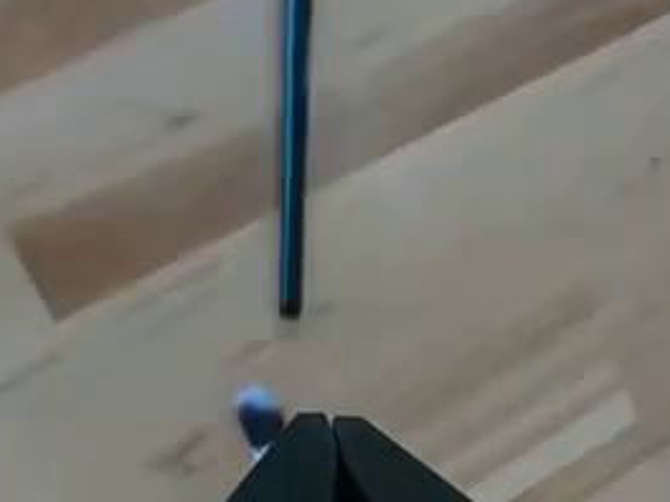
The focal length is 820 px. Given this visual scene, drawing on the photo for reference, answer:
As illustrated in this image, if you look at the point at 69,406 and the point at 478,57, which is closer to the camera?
the point at 69,406

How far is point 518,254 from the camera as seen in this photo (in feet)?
0.638

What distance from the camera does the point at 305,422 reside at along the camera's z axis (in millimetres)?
104

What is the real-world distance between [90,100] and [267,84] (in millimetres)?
36

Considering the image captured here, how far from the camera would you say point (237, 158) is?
0.169 meters

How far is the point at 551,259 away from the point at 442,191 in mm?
33

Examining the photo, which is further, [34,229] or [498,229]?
[498,229]

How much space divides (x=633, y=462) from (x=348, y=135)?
112mm

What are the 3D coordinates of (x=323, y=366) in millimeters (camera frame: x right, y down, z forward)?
(-3, 25, 180)

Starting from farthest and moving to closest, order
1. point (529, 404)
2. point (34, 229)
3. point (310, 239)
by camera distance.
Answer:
point (529, 404)
point (310, 239)
point (34, 229)

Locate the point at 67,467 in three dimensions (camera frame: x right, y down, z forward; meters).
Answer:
(-0.055, 0.044, 0.162)

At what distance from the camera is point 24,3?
153 millimetres

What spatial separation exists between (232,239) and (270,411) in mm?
38

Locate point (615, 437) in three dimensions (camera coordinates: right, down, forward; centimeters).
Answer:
(7.0, 4.7, 20.9)

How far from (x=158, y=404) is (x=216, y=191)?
0.150ft

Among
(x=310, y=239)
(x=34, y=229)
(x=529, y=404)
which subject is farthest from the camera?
(x=529, y=404)

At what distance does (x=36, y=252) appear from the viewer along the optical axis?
157 mm

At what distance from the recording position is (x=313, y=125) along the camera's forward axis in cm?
17.4

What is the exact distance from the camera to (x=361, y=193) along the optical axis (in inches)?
7.06

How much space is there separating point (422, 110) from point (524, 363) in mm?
64

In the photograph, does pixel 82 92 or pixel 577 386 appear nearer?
pixel 82 92

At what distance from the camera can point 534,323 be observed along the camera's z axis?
0.197 m

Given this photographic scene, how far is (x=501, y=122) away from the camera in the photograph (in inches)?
7.46
